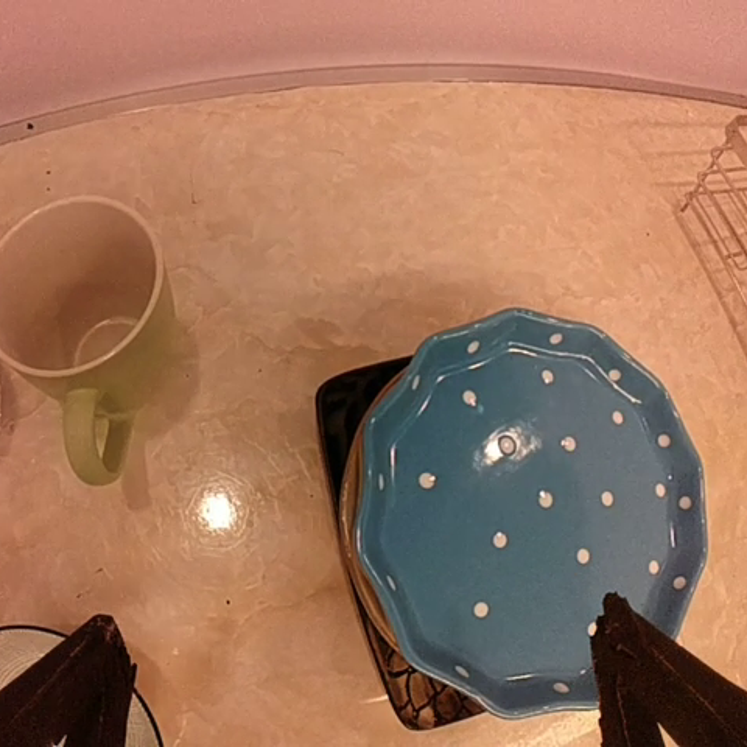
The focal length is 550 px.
How far to the left or right of where the gripper is pointing is the pale green ceramic mug at 75,288?
Left 6 inches.
What forward advance puts the fingertips level with the pale green ceramic mug at 75,288?
7 inches.
What is the Euclidean distance from the gripper fingertips to the blue white-dotted scalloped plate at 531,489?
7 inches.
up or down in the cam view to aim at the pale green ceramic mug at 75,288
Up.
